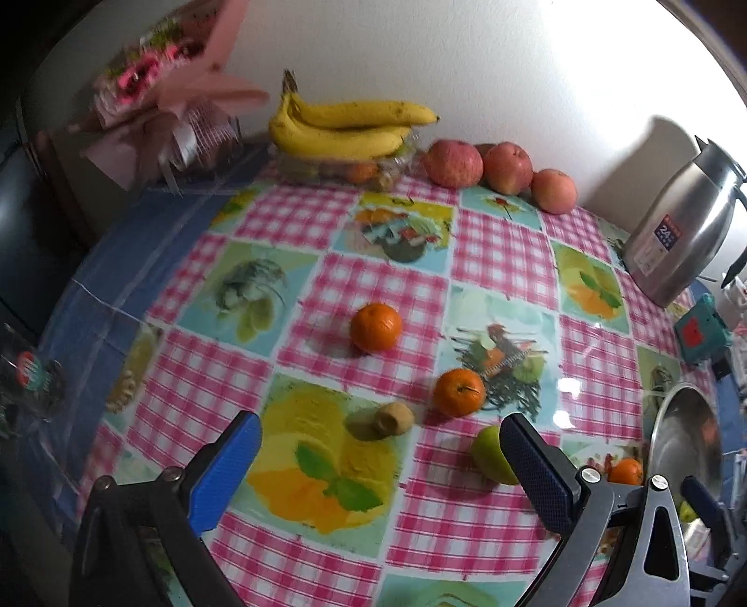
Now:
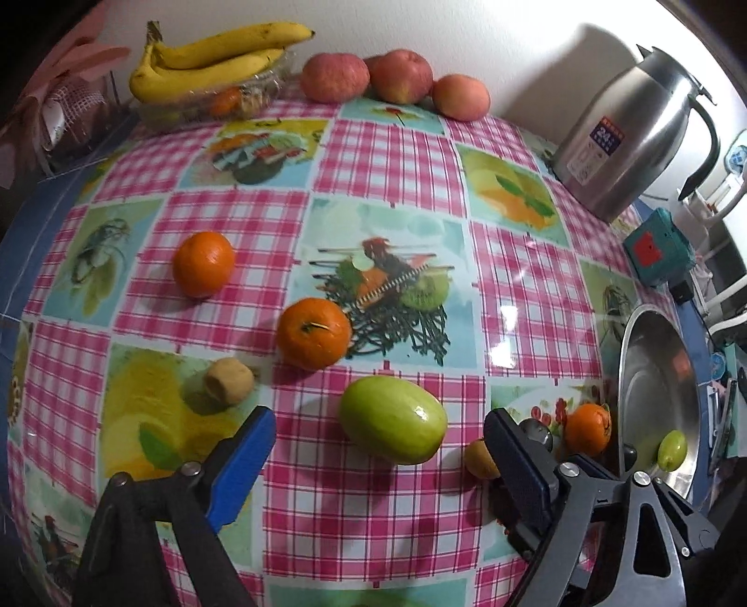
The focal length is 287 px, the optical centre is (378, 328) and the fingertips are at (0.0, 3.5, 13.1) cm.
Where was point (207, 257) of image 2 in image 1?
[386, 325]
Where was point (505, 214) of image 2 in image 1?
[584, 307]
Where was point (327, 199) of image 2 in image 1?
[462, 287]
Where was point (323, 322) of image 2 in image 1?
[473, 386]
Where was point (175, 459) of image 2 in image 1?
[330, 471]
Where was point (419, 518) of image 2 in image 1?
[506, 528]
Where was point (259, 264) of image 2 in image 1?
[413, 333]
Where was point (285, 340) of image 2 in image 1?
[444, 396]
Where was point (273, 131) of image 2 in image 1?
[409, 212]
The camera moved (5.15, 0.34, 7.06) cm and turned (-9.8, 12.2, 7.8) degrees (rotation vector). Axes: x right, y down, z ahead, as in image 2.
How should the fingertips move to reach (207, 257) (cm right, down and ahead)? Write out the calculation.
Same point in image 1: (386, 325)
Lens distortion: too large to triangulate
Depth ≈ 13.2 cm
Right of the camera ≈ -9.2 cm
Down from the camera ≈ -3.9 cm
From the fingertips = (right, down, depth) - fingertips = (-9.2, -3.9, 13.2) - (0.0, 3.5, 13.1) = (-9.2, -7.4, 0.1) cm
Would the fingertips close on that exact spot? no
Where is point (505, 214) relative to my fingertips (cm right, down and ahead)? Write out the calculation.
Same point in image 1: (584, 307)
Lens distortion: too large to triangulate
Depth ≈ 22.3 cm
Right of the camera ≈ 11.3 cm
Down from the camera ≈ -10.2 cm
From the fingertips = (right, down, depth) - fingertips = (11.3, -10.2, 22.3) - (0.0, 3.5, 13.1) = (11.3, -13.7, 9.2) cm
Would the fingertips close on that exact spot? no
